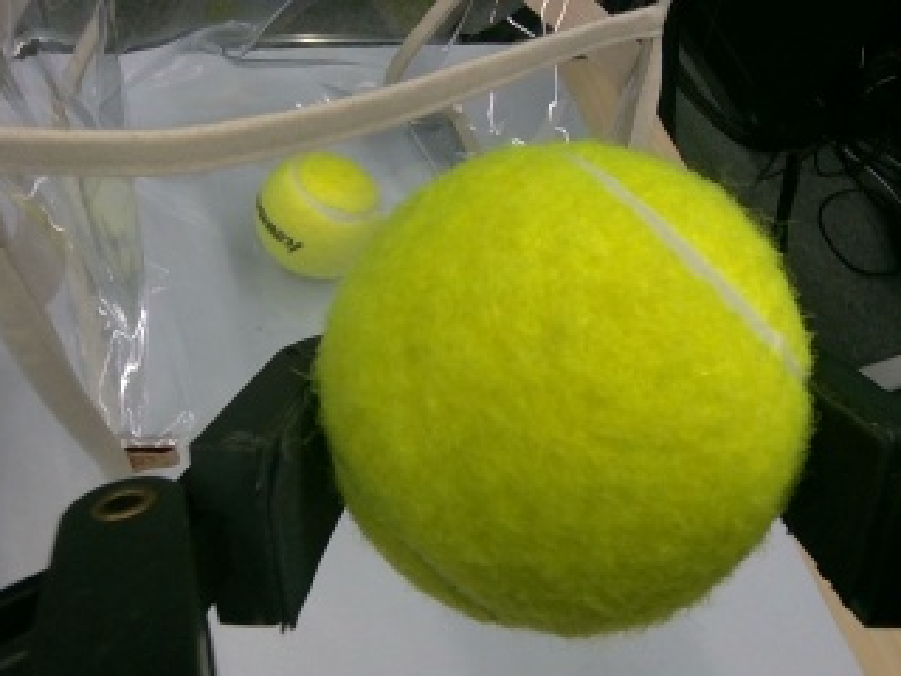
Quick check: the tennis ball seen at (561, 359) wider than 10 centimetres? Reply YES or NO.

NO.

